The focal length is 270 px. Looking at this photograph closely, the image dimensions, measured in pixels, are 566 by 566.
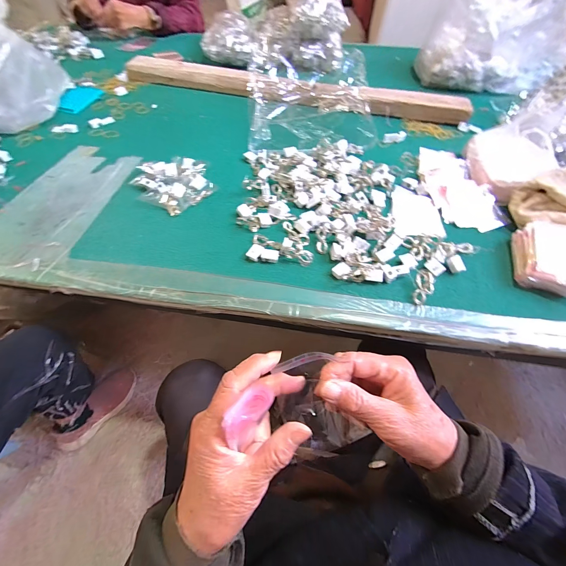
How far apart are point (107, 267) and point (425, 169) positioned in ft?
2.17

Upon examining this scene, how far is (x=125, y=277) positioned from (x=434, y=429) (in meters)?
0.47

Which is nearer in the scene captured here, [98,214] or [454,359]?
[98,214]

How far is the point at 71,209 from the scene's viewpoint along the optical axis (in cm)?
53.5

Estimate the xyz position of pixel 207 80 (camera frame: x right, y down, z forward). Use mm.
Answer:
(-226, -607, 807)

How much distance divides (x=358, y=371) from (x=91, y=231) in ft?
1.77

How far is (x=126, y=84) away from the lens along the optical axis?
812 millimetres

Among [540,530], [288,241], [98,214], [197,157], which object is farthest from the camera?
[197,157]

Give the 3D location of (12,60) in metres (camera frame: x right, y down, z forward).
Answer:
(-0.583, -0.479, 0.578)

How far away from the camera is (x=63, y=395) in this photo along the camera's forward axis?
55.5 cm

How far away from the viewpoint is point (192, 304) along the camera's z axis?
42.1 cm

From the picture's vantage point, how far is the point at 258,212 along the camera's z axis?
532 millimetres

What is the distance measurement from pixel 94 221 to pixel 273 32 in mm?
852

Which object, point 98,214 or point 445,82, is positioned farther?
point 445,82

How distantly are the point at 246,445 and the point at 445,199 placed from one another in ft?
1.89

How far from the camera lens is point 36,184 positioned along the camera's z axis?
0.57 meters

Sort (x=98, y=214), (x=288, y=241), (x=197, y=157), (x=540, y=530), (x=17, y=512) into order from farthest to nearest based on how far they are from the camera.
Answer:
1. (x=17, y=512)
2. (x=197, y=157)
3. (x=98, y=214)
4. (x=288, y=241)
5. (x=540, y=530)

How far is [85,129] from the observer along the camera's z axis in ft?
2.27

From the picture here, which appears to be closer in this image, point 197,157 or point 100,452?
point 197,157

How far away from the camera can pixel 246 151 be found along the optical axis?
63.5 centimetres

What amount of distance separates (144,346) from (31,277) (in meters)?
0.55

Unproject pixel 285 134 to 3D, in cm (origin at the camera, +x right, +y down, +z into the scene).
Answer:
(0.7, -38.4, 69.6)

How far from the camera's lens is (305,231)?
19.77 inches
